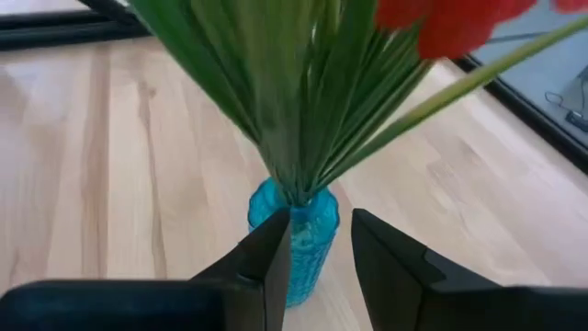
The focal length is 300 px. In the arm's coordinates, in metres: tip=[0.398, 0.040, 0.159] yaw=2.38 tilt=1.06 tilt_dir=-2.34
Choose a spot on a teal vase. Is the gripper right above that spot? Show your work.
Teal vase: at (315, 217)
Spot straight below the gripper: (306, 324)
Offset right in the picture ≈ 0.001 m
Offset up in the picture ≈ 0.026 m
Picture right, in the arm's axes = (cos(yaw), sin(yaw)) = (cos(2.38), sin(2.38)) = (-0.724, 0.690)
Picture up, in the arm's axes = (-sin(yaw), cos(yaw)) = (-0.690, -0.724)
Move = offset right × picture right + offset up × picture up = 0.001 × (-0.724, 0.690) + 0.026 × (-0.690, -0.724) = (-0.019, -0.018) m
Target = tip + move = (0.398, 0.040) + (-0.019, -0.018) = (0.379, 0.022) m
Length of the move = √((-0.019)² + (-0.018)²) = 0.026 m
Lined up (within 0.02 m)? 0.026 ≥ 0.02, so no
